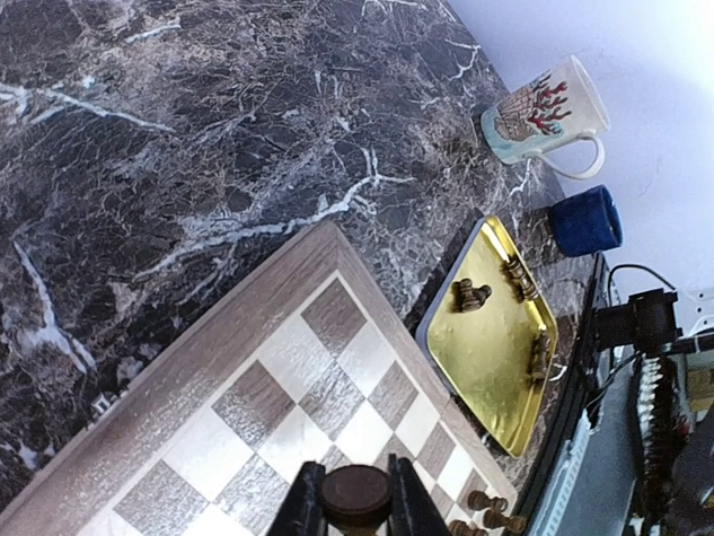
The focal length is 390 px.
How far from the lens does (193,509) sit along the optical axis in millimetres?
129

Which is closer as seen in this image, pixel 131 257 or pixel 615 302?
pixel 131 257

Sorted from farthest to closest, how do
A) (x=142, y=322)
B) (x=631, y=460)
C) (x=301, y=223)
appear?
(x=631, y=460) > (x=301, y=223) > (x=142, y=322)

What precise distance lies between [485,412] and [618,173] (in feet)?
1.71

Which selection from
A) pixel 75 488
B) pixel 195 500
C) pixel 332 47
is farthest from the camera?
pixel 332 47

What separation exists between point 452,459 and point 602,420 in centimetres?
43.1

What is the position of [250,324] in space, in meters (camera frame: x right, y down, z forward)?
(-0.047, 0.025, 0.166)

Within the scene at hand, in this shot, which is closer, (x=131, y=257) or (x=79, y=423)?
(x=79, y=423)

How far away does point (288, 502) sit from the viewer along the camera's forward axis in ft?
0.23

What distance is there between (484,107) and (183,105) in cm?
38.4

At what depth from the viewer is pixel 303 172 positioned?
0.25m

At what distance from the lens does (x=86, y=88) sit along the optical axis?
0.535 feet

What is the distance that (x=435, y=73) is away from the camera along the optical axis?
395 mm

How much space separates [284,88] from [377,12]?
0.20 meters

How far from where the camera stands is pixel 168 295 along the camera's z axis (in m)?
0.18

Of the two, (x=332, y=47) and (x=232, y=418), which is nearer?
(x=232, y=418)

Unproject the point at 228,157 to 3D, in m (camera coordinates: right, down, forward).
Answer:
(-0.076, -0.065, 0.214)

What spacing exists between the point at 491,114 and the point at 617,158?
31.8 cm

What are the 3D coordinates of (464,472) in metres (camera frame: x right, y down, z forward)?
(0.076, 0.144, 0.240)

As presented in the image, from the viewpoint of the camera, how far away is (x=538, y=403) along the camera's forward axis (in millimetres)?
343

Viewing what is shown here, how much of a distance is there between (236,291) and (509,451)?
285mm

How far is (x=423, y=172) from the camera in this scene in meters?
0.33

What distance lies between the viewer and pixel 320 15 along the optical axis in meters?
0.30
